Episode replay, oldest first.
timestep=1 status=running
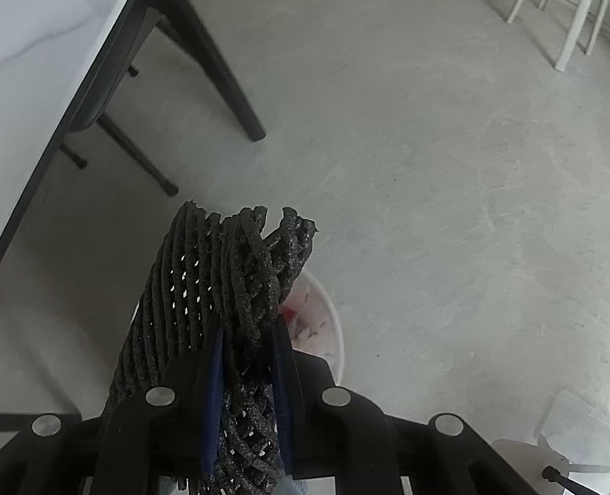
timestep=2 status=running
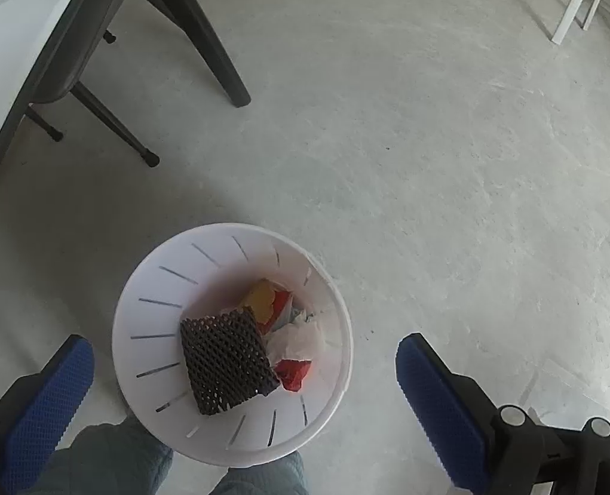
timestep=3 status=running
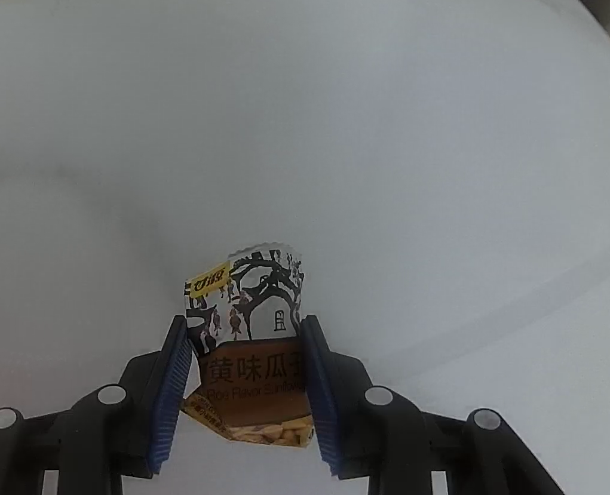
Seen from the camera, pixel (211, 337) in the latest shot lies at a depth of 11.2 centimetres.
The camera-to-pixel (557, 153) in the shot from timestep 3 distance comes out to 22.5 centimetres.
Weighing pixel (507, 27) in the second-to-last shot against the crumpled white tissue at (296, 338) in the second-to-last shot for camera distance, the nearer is the crumpled white tissue at (296, 338) in the second-to-last shot.
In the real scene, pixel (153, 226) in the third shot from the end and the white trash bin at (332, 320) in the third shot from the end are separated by 81.2 centimetres, point to point.
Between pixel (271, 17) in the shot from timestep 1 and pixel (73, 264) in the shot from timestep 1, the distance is 115.4 centimetres.
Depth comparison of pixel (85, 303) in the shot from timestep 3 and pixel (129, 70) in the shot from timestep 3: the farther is pixel (129, 70) in the shot from timestep 3.
